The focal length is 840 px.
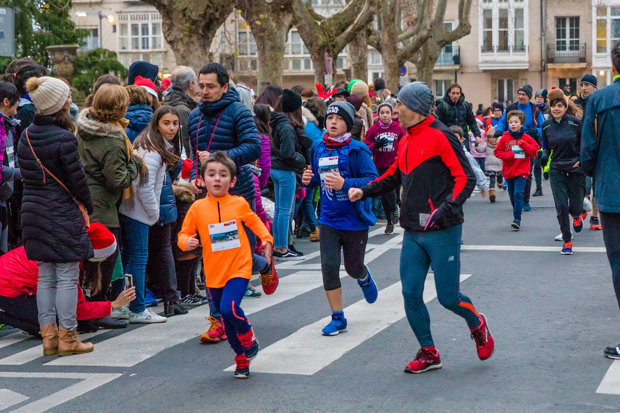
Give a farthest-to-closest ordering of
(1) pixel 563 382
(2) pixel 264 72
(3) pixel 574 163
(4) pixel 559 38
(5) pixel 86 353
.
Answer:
(4) pixel 559 38
(2) pixel 264 72
(3) pixel 574 163
(5) pixel 86 353
(1) pixel 563 382

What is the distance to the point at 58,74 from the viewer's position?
16.1 meters

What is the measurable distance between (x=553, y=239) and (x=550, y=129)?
5.17ft

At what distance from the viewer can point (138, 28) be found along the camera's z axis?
202 feet

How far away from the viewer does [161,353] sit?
612cm

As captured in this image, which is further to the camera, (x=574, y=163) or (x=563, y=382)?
(x=574, y=163)

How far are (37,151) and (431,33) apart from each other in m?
25.1

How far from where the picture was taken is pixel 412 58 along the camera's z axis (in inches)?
1608

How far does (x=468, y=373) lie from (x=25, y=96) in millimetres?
5314

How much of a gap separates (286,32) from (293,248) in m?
11.0

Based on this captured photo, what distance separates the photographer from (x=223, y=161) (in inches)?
223

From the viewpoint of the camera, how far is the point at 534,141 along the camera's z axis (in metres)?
13.4

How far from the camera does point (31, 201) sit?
20.1ft

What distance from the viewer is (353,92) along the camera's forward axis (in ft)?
43.9

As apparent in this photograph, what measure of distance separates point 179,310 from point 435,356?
2.87 meters

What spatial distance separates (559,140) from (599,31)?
46.8 metres

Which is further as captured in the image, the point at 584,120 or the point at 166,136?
the point at 166,136

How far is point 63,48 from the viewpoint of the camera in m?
15.5

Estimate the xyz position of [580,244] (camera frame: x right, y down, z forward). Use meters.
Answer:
(3.56, 0.50, 11.01)

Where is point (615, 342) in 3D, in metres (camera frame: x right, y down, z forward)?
(2.21, 0.99, 6.06)

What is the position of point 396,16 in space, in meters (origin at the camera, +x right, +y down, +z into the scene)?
(2.99, -6.54, 28.72)

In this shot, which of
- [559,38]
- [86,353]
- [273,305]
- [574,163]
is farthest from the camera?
[559,38]

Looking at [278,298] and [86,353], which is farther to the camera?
[278,298]
